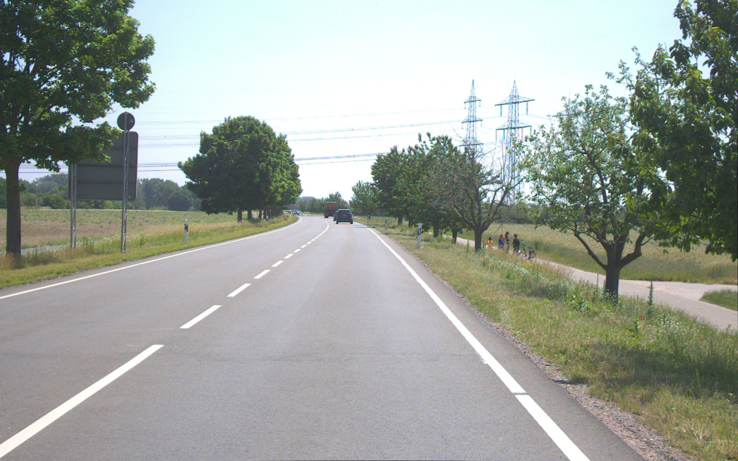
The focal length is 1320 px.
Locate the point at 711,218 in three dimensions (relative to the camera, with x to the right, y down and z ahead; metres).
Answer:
(3.85, -0.08, 14.70)

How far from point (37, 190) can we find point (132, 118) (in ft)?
21.9

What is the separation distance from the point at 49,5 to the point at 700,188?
27776mm

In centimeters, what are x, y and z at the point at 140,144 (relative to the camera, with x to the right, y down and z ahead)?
(-743, -266, 4325)

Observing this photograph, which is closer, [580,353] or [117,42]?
[580,353]

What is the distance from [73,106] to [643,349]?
1036 inches

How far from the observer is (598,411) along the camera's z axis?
10.1 m

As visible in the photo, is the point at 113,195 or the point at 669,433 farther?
the point at 113,195

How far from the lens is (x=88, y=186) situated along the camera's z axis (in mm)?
43353

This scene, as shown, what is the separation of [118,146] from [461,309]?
66.4ft

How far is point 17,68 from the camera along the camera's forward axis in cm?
3455

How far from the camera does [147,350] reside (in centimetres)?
1392

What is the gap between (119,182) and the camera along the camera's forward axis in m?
43.4

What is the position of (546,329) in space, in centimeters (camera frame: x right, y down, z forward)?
(225, 129, 1643)

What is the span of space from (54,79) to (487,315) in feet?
72.3

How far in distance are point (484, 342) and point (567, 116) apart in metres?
12.8

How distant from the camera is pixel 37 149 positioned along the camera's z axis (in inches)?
1422

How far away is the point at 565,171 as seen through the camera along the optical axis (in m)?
28.0

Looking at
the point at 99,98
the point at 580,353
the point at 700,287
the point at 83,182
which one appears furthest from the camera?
the point at 700,287

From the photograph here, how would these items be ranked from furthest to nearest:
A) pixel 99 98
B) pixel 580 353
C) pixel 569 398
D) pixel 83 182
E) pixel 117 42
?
pixel 83 182 → pixel 99 98 → pixel 117 42 → pixel 580 353 → pixel 569 398

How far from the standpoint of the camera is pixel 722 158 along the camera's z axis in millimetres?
12980

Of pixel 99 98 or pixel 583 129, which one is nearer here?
pixel 583 129

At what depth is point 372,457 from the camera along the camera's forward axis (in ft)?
26.5
